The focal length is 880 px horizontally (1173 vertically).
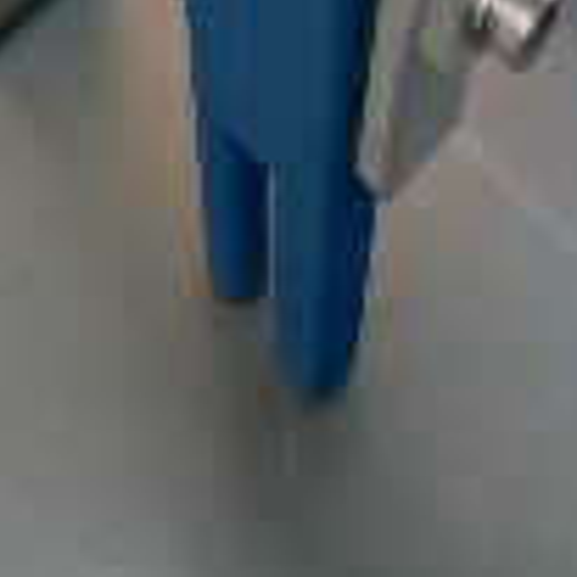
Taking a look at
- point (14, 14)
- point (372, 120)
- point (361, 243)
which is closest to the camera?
point (372, 120)

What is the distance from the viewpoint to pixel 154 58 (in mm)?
230

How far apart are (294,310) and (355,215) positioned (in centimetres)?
2.6

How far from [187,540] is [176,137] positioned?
7.8 centimetres

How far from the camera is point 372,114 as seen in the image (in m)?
0.127

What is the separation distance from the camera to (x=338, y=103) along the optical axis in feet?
0.421

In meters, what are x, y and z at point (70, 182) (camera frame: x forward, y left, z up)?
(0.216, 0.055, 0.020)

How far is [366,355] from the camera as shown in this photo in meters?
0.200

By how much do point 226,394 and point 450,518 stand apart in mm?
51

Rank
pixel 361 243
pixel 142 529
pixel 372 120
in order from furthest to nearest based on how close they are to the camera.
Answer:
pixel 142 529 → pixel 361 243 → pixel 372 120

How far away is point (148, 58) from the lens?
0.230m

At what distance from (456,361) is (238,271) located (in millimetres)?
51

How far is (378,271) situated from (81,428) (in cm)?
7.3

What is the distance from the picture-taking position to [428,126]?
0.432 ft

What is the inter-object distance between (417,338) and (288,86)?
80mm

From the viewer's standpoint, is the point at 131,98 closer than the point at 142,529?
No

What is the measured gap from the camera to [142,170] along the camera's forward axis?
217 millimetres

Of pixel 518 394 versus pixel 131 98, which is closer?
pixel 518 394

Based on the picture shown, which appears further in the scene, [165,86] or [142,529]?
[165,86]

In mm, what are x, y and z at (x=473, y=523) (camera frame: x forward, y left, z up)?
(186, -38, -36)

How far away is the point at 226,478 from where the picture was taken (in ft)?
0.619

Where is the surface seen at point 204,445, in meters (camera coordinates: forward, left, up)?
(0.192, 0.018, -0.025)

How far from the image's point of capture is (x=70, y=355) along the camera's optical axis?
199mm
